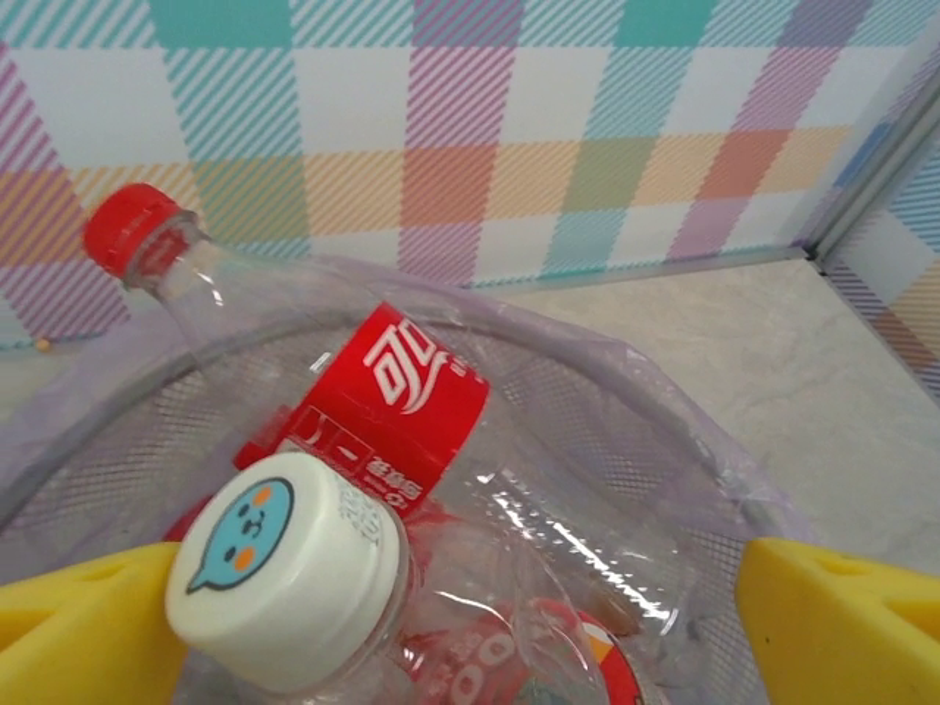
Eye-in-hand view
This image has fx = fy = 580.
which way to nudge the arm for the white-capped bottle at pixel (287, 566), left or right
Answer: Left.
